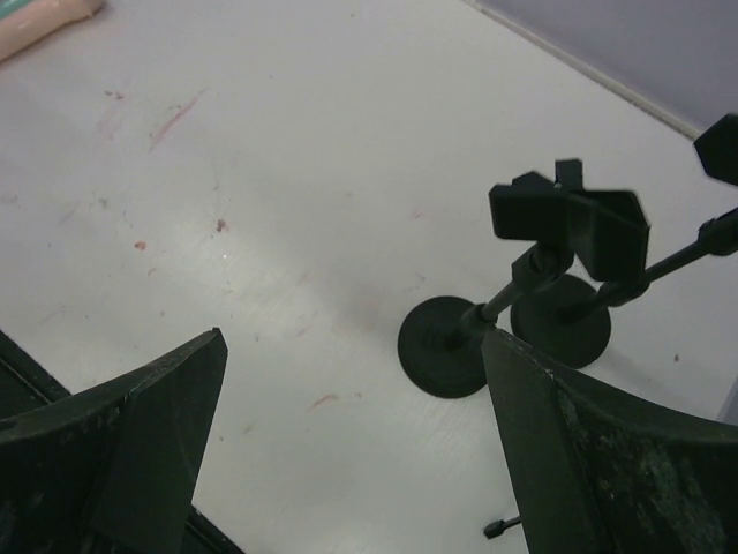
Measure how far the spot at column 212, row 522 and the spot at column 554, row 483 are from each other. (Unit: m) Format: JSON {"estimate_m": 0.434}
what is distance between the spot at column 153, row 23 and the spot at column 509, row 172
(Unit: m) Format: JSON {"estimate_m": 0.515}
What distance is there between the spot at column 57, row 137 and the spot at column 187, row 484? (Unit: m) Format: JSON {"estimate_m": 0.594}
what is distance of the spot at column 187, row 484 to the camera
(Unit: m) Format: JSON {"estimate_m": 0.117}
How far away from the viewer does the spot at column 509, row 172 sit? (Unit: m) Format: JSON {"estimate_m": 0.561}
